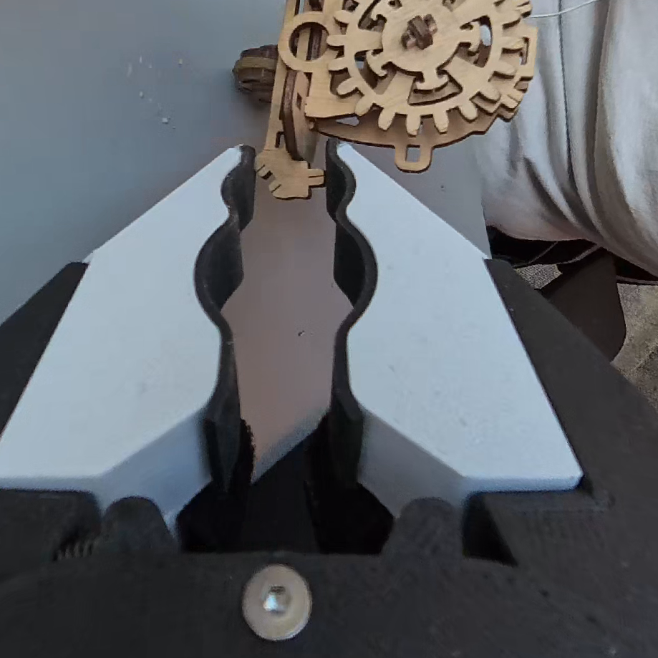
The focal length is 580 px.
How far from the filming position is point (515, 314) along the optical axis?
0.288 feet

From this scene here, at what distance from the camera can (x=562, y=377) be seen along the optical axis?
3.14 inches

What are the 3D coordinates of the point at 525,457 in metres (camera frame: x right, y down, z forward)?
(0.022, 0.013, 0.072)

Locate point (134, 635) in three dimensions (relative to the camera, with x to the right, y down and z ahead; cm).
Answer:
(-1.6, 2.4, 5.4)

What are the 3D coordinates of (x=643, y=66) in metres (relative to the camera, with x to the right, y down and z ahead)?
(0.144, -0.121, 0.252)

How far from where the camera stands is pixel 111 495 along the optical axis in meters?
0.068

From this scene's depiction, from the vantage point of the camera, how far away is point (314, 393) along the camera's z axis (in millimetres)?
198

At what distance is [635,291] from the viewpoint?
2.040 meters

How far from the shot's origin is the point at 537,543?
6.6cm

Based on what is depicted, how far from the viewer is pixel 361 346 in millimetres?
82

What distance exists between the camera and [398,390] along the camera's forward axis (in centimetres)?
7.7

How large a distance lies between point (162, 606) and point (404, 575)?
0.84 inches

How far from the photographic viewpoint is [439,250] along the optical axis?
3.84 inches
